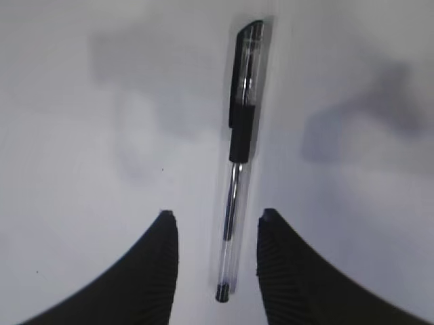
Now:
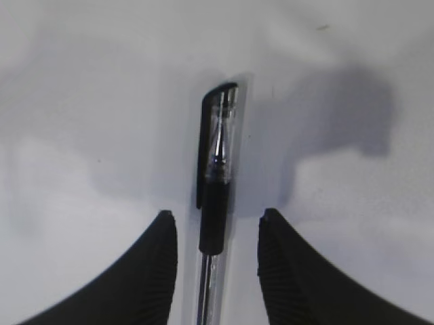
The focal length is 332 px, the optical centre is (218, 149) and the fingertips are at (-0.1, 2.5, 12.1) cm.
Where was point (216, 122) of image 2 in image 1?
[246, 53]
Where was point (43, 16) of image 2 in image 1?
out of view
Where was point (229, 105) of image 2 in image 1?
[256, 38]
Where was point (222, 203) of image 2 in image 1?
[248, 121]
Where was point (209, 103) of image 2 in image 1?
[241, 37]
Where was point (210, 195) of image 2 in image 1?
[238, 115]
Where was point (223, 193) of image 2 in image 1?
[249, 113]
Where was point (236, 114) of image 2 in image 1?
[262, 46]
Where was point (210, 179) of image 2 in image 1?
[239, 100]
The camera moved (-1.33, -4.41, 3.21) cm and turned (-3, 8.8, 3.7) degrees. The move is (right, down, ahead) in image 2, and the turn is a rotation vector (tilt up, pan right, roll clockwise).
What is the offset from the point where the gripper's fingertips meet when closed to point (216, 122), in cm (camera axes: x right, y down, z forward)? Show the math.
Same point in image 1: (246, 53)
Lens distortion: small
Without the rotation = (246, 53) rotated by (3, -8.8, -3.7) degrees = (188, 34)
Disparity in y = 34 - 122 = -88 px
Pixels from centre = 34 - 149 = -115 px
Depth = (focal length * move down - pixels from centre * move ahead) / disparity = (332 * (-4.41) - (-115) * 3.21) / (-88) = (-1464.12 - (-369.15)) / (-88) = -1094.97 / (-88) = 12.4 cm
Right of the camera = (x - centre x) * depth / focal length = (216 - 218) * 12.4 / 332 = -0.1 cm
Down from the camera = (y - centre y) * depth / focal length = (122 - 149) * 12.4 / 332 = -1.0 cm
Offset = (right, down, depth) - fingertips = (-0.1, -1.0, 12.4) - (-0.1, 2.5, 12.1) = (0.0, -3.5, 0.3) cm
Between the fingers? no
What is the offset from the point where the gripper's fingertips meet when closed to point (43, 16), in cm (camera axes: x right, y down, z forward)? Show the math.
Same point in image 1: out of view, so can't triangulate
Depth by eye: about 12.3 cm
Right of the camera = (x - centre x) * depth / focal length = (43 - 218) * 12.3 / 332 = -6.5 cm
Down from the camera = (y - centre y) * depth / focal length = (16 - 149) * 12.3 / 332 = -4.9 cm
Offset = (right, down, depth) - fingertips = (-6.5, -4.9, 12.3) - (-0.1, 2.5, 12.1) = (-6.4, -7.4, 0.2) cm
Between the fingers? no
